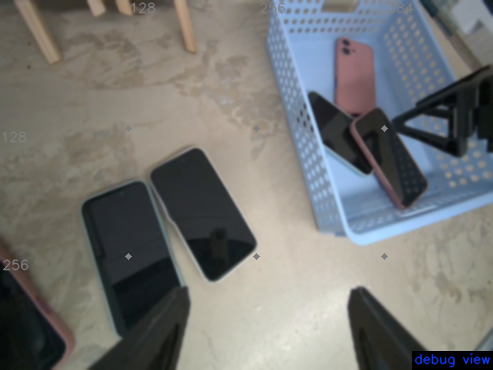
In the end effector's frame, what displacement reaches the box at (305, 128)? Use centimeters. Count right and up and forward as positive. [+4.2, +2.4, +19.9]
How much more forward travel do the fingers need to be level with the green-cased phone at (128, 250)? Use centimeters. 10.4
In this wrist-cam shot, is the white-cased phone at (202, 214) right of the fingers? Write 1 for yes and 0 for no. 0
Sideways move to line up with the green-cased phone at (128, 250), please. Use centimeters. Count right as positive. -15.3
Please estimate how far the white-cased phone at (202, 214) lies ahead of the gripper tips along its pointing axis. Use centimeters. 14.0
